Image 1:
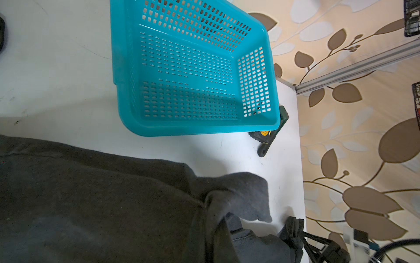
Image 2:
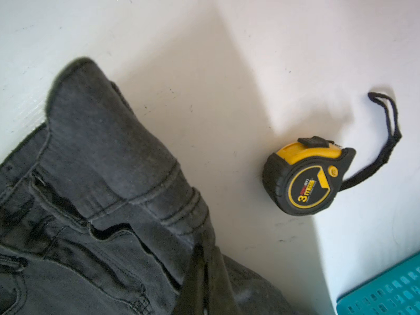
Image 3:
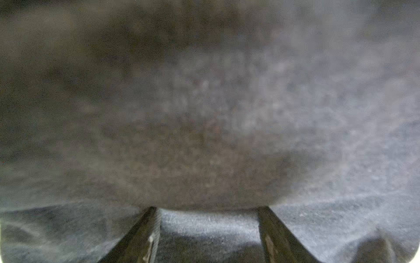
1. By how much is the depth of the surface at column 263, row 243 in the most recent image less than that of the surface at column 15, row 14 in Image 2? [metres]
0.028 m
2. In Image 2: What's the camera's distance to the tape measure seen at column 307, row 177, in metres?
0.144 m
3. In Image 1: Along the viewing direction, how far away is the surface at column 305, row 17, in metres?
0.380 m
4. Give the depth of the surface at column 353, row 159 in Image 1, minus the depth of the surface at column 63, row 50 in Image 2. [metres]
0.410 m
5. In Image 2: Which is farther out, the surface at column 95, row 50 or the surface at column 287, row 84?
the surface at column 287, row 84
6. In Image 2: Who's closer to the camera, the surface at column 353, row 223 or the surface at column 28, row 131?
the surface at column 28, row 131
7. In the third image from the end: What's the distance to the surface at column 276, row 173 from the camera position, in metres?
0.504 m
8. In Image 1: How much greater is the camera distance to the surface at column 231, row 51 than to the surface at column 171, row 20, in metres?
0.119 m
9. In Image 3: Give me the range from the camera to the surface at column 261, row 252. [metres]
0.112 m
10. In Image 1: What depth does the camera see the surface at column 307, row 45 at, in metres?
0.469 m
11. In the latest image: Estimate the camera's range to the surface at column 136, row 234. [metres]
0.069 m
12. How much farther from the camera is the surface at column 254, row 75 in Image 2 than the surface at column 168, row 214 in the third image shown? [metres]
0.052 m
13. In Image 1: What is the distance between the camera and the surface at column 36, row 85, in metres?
0.211 m
